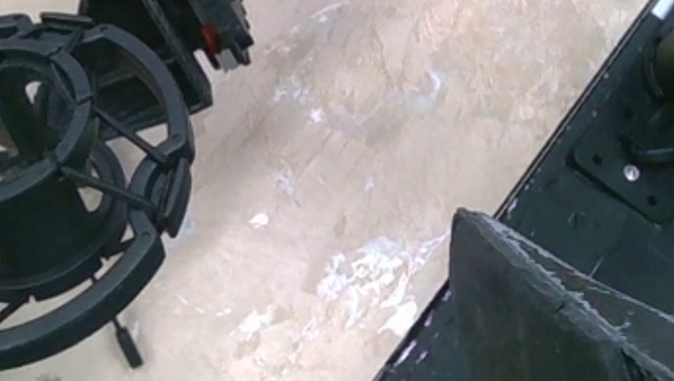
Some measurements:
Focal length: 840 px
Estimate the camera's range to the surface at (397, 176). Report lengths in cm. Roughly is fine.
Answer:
53 cm
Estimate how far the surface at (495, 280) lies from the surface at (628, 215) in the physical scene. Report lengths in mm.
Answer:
438 mm
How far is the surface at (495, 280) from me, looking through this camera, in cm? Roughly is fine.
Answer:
13 cm
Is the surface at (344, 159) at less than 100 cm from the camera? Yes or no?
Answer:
yes
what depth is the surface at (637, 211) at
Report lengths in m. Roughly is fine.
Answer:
0.54 m
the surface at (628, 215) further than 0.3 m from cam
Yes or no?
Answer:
yes
